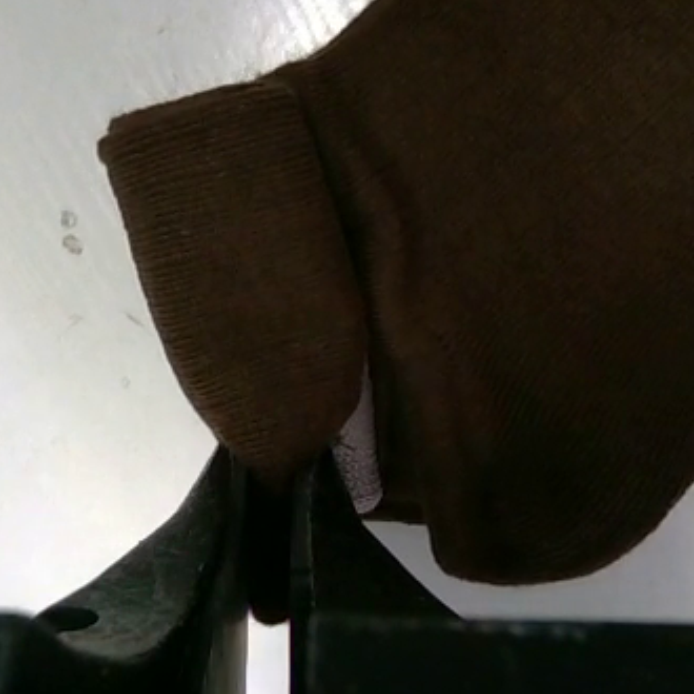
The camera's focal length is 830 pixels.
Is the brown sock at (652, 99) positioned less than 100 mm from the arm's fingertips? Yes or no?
yes
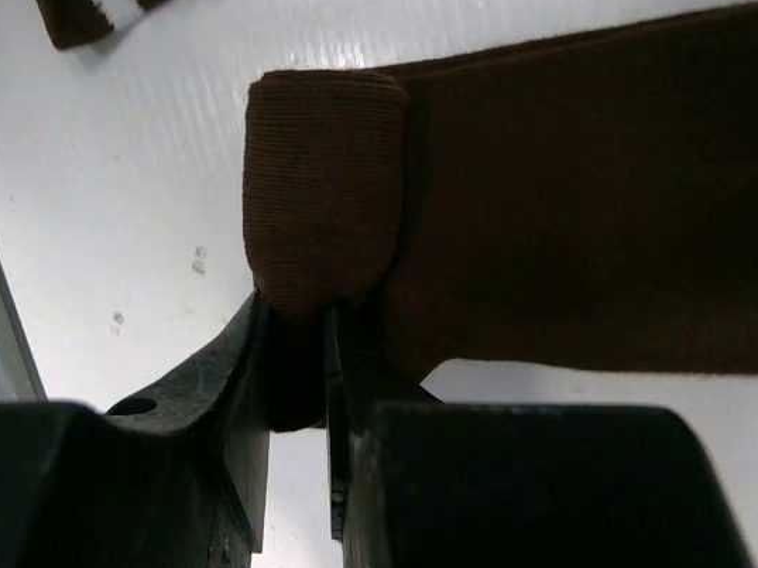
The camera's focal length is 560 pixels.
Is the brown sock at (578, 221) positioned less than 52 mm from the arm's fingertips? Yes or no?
no
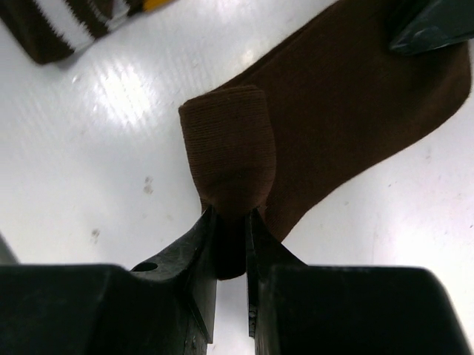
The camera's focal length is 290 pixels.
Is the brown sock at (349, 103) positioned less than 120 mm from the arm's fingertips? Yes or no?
yes
